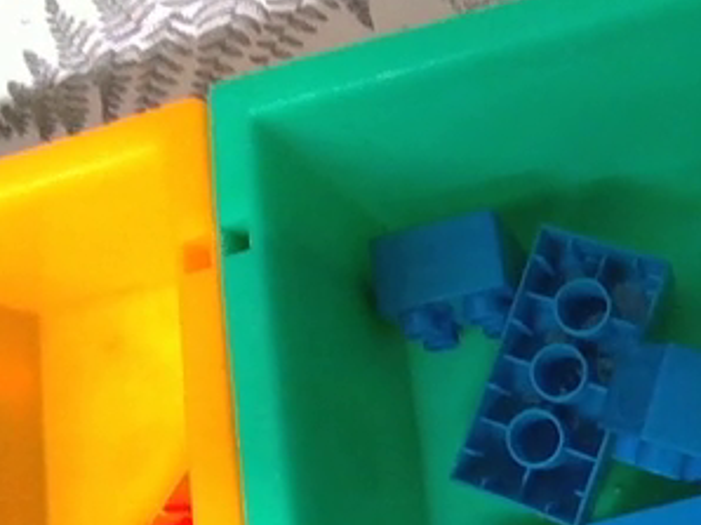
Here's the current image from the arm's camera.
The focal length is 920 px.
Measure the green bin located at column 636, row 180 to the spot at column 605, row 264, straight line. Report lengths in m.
0.034 m
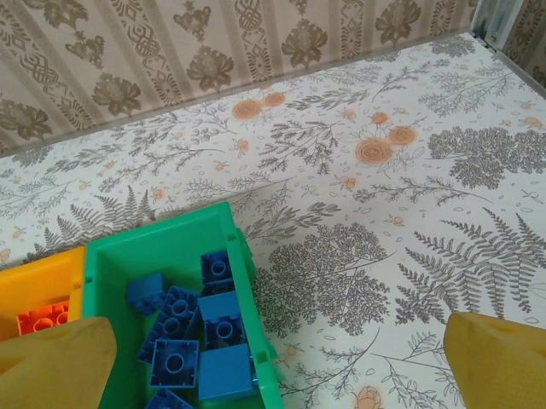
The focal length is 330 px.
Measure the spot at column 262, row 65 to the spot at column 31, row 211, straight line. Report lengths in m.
0.365 m
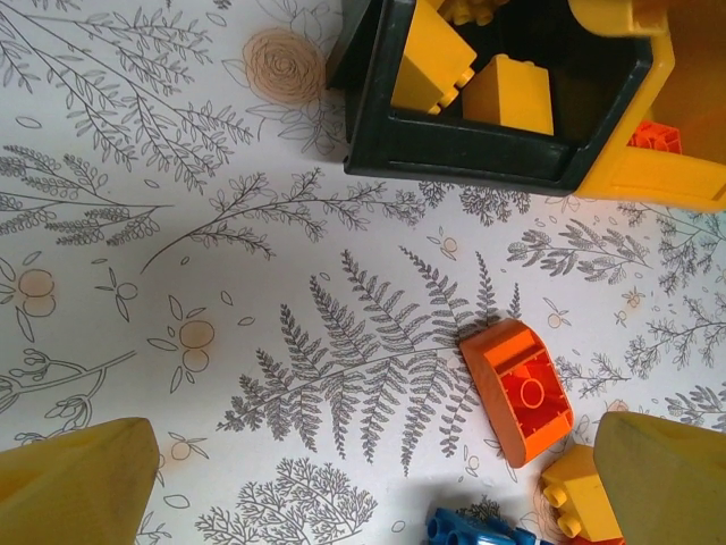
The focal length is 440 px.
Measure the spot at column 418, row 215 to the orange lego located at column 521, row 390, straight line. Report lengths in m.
0.095 m
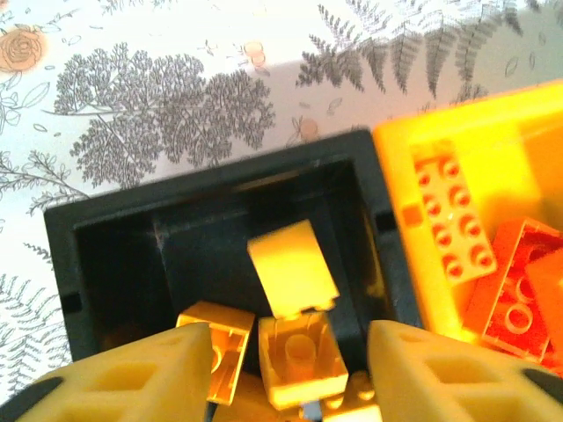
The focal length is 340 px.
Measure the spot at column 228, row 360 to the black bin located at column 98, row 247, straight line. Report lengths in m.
0.072 m
